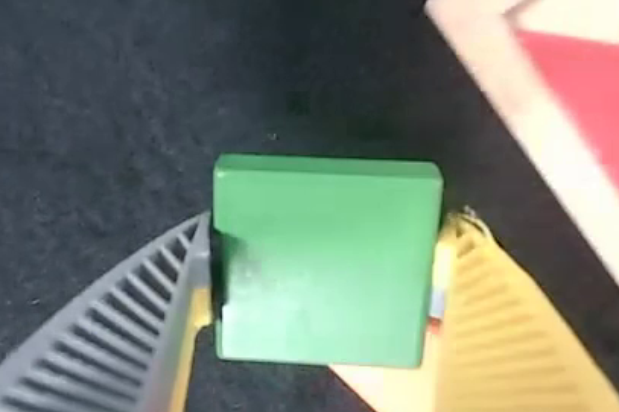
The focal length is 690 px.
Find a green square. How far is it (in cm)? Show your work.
Position in the image: (324, 253)
Opposite edges: (320, 362), (329, 159)
Span in the image = √((329 − 320)² + (362 − 159)²) = 203 px
Actual span ≈ 3.8 cm
Distance from the camera = focal length × actual span ÷ span in the image = 690 × 3.8 ÷ 203 = 12.9 cm
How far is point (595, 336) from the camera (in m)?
0.153
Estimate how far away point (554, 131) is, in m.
0.133
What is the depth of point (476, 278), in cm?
11.1
